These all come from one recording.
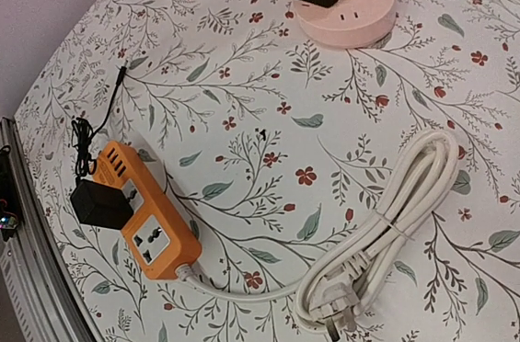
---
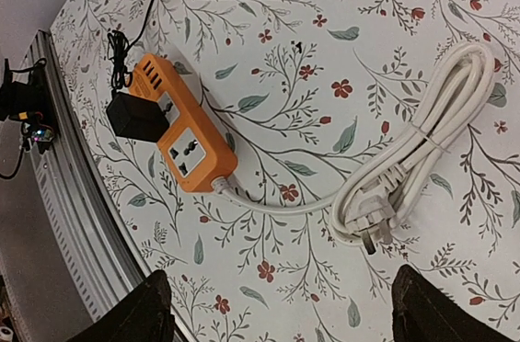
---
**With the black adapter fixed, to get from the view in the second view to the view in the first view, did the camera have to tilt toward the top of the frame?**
Yes

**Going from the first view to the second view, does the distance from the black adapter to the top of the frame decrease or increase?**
Decrease

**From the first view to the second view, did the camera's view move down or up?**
Down

